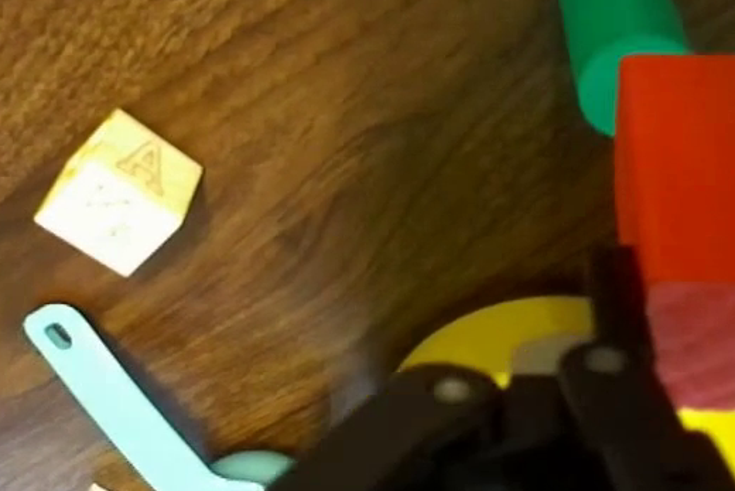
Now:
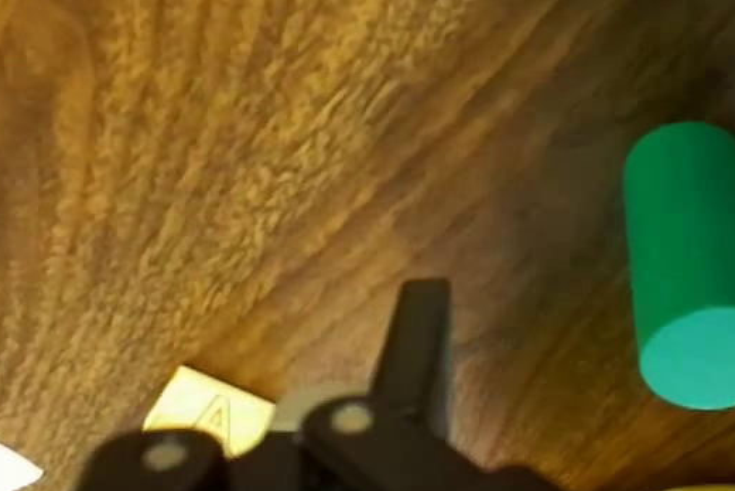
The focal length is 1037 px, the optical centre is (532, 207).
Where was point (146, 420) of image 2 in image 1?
[65, 166]
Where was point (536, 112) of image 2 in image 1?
out of view
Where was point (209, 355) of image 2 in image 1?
[147, 103]
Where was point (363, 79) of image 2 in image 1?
out of view
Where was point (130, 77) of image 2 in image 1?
out of view
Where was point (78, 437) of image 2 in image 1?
out of view
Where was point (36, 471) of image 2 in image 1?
out of view
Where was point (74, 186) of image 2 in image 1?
out of view
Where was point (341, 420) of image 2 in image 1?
on the gripper
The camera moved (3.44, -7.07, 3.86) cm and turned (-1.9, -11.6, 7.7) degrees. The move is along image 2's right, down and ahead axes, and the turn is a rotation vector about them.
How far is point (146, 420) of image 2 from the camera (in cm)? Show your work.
Same point in image 1: (65, 166)
Lens distortion: small
Without the rotation = (65, 166) rotated by (1.9, 11.6, -7.7) degrees = (295, 181)
Parallax in y = 181 − 420 = -239 px
Pixels from centre = 181 − 207 = -26 px
Depth = (focal length × move down − pixels from centre × move ahead) ÷ parallax = (1037 × (-7.07) − (-26) × 3.86) ÷ (-239) = (-7331.59 − (-100.36)) ÷ (-239) = -7231.23 ÷ (-239) = 30.3 cm
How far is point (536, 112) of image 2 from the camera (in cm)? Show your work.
Same point in image 1: out of view, so can't triangulate
Depth ≈ 23.0 cm
